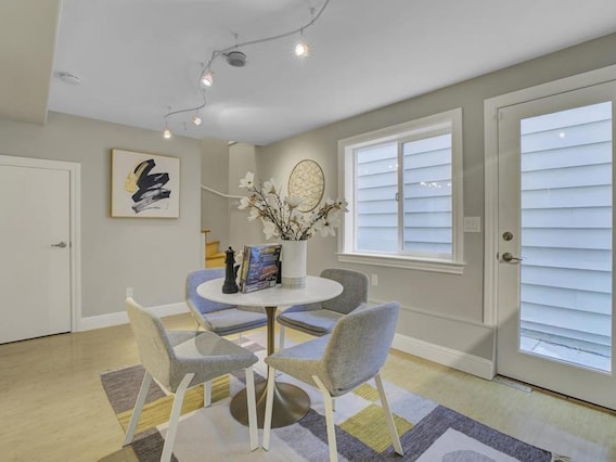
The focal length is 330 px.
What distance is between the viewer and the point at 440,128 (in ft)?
9.12

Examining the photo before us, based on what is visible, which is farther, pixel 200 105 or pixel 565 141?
pixel 200 105

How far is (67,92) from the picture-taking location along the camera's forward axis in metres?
2.67

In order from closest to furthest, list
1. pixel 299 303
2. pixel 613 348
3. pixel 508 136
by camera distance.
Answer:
pixel 299 303 < pixel 613 348 < pixel 508 136

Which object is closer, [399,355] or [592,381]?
[592,381]

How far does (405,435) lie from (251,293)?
111 centimetres

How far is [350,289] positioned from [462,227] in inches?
42.1

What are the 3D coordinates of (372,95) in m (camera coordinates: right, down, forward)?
(0.55, -1.16, 2.82)

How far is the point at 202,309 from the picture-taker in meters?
2.24

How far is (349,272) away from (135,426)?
59.6 inches

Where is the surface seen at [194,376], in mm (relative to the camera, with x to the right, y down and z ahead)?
(-480, 616, 1363)

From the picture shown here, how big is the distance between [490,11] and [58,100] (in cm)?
337

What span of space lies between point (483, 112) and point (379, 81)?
0.81 meters

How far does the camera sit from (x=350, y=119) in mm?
3414

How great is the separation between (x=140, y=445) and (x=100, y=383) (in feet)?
2.96

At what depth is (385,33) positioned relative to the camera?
74.5 inches

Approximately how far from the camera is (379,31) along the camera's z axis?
1.88 m

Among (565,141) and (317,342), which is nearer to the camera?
(317,342)

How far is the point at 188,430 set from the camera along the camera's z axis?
175cm

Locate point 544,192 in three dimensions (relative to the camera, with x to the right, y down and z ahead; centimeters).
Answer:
(157, -25, 220)

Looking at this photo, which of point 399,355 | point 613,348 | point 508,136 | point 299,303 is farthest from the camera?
point 399,355

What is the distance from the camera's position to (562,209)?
2.14 metres

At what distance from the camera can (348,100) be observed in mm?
2922
